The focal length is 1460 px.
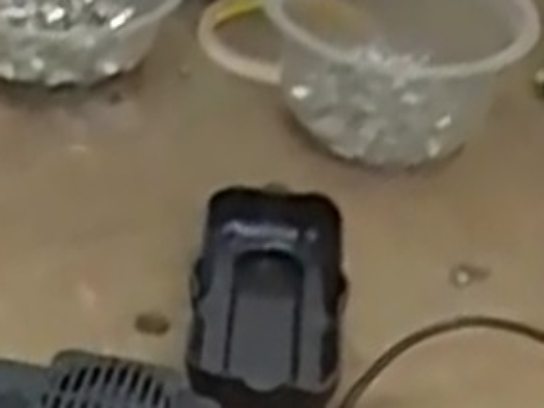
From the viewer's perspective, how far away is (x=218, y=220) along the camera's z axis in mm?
553

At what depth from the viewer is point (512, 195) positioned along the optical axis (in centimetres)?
62.4

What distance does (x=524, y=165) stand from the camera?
0.64 meters

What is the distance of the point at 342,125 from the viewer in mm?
637

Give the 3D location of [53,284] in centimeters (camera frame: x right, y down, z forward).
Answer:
(-7.9, 2.9, 52.7)

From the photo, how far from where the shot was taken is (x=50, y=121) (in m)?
0.62

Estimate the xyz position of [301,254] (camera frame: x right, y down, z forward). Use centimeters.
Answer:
(1.1, 1.9, 56.3)

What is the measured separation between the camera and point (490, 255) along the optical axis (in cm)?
58.4

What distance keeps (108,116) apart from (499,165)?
171 mm

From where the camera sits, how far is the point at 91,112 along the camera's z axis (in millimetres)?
633

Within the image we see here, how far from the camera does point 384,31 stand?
70.3 cm

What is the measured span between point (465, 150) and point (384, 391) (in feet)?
0.52

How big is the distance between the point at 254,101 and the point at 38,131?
0.10m

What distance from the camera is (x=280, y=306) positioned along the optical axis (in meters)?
0.56

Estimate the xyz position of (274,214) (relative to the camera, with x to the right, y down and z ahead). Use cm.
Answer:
(0.1, 0.4, 56.0)

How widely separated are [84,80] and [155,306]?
139 millimetres
